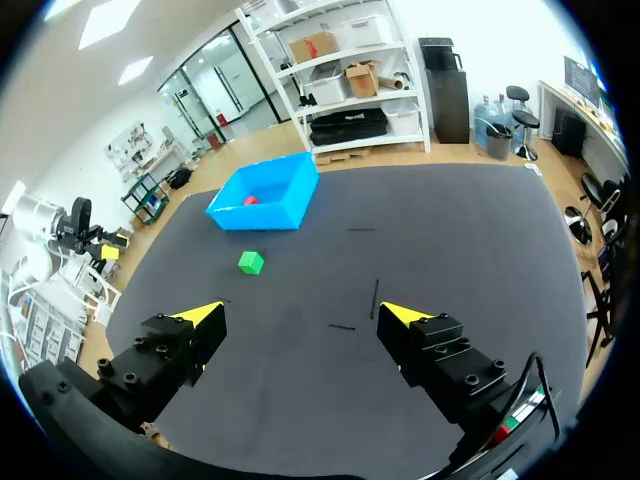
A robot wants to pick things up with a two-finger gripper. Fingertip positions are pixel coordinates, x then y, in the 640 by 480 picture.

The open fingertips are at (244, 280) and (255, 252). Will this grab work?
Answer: Yes

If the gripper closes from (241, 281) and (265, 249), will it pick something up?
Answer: Yes

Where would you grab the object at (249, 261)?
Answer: [[246, 280], [262, 251]]

